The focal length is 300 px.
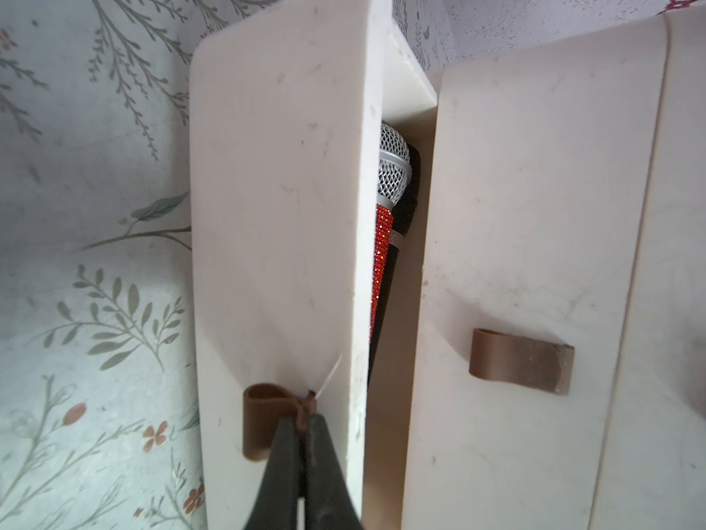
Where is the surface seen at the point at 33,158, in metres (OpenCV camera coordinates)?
(-0.103, -0.032, 0.081)

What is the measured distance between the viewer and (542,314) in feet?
0.487

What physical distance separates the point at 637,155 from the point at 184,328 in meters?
0.201

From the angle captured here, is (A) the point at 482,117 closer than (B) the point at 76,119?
No

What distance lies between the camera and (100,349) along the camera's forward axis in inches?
4.02

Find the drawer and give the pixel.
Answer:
[277,206]

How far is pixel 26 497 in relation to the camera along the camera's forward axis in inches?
3.43

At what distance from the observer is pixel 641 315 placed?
0.443 feet

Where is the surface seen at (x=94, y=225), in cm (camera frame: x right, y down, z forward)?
(-9.6, -1.4, 9.6)

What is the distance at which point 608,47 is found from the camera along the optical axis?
0.442 ft

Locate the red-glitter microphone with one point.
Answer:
[384, 257]

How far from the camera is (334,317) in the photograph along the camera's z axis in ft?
0.316

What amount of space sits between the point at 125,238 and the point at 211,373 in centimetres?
6.5

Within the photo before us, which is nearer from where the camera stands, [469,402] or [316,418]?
[316,418]

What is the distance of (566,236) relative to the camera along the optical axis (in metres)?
0.144

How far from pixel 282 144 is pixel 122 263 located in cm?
7.8

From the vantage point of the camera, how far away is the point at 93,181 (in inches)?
3.73

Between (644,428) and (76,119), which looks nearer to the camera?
(76,119)

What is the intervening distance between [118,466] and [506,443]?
0.176m
